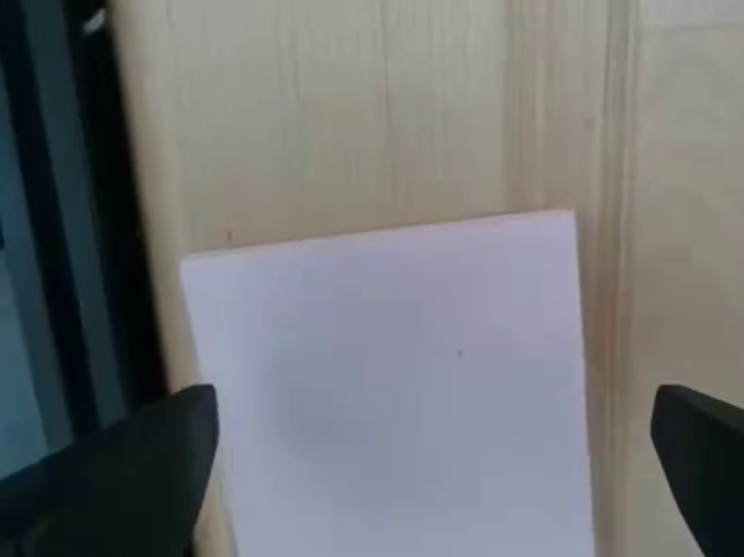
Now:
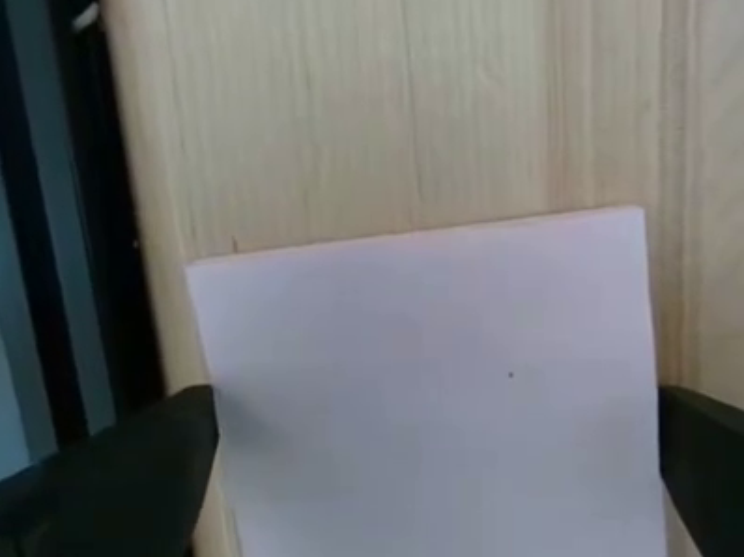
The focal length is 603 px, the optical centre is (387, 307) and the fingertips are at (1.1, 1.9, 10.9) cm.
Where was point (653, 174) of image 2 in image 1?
[595, 181]
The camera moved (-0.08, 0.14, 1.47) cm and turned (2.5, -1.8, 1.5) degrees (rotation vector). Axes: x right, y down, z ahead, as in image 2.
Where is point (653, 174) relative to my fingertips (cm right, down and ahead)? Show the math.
Match in image 1: (595, 181)
Lens distortion: small
With the camera's turn undone = (595, 181) rotated by (-2.5, 1.8, -1.5) degrees = (612, 201)
Shift in x = 612 - 653 = -41 px
Pixels from centre = 612 - 387 = 225 px
Depth = (focal length · move right - pixels from centre · move ahead) / shift = (603 · (-0.08) - 225 · 1.47) / (-41) = (-48.24 - 330.75) / (-41) = -378.99 / (-41) = 9.2 cm
Right of the camera = (x - centre x) · depth / focal length = (653 - 387) · 9.2 / 603 = 4.1 cm
Down from the camera = (y - centre y) · depth / focal length = (174 - 307) · 9.2 / 603 = -2.0 cm
From the fingertips = (right, down, depth) - fingertips = (4.1, -2.0, 9.2) - (1.1, 1.9, 10.9) = (3.0, -3.9, -1.7) cm
Between the fingers? no
